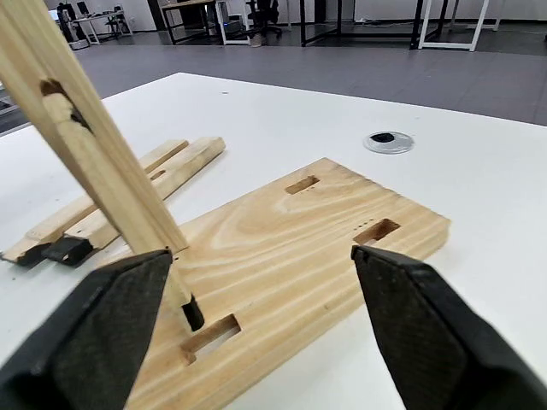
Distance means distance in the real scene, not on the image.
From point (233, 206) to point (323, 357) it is 14.3 centimeters.
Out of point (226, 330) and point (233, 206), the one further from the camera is point (233, 206).
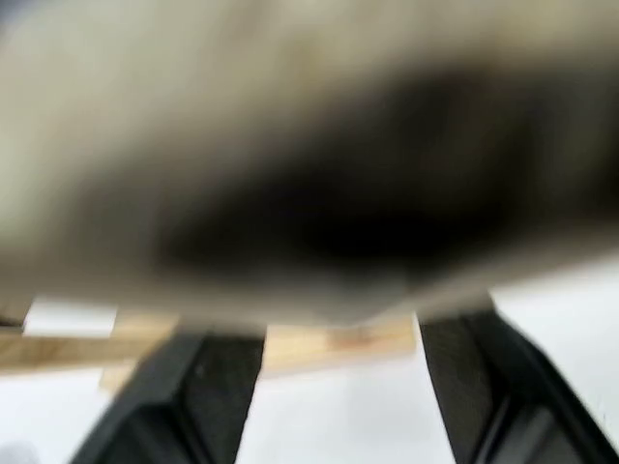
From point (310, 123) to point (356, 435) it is 20.8 centimeters.
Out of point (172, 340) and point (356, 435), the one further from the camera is point (356, 435).
